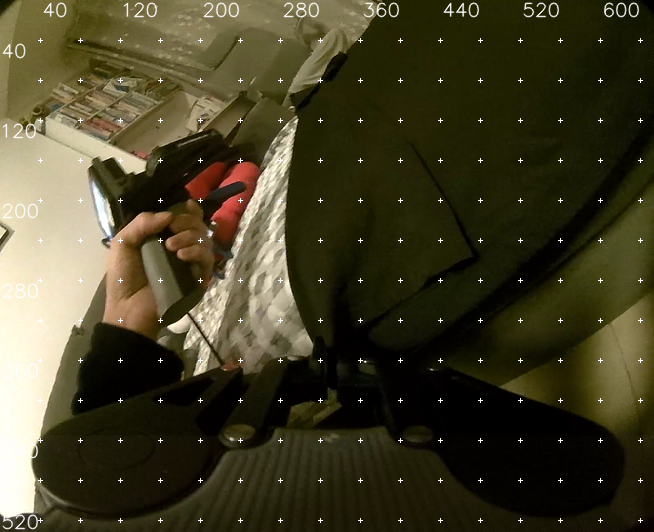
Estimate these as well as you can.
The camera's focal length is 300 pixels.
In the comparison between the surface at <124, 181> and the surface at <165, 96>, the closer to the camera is the surface at <124, 181>.
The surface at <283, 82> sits 1.52m from the camera.
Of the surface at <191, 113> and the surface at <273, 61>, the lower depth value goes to the surface at <273, 61>.
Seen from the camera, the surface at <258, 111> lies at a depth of 0.78m.
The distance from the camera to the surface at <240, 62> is 1.50m.
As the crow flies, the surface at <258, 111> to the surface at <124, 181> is 0.69m.
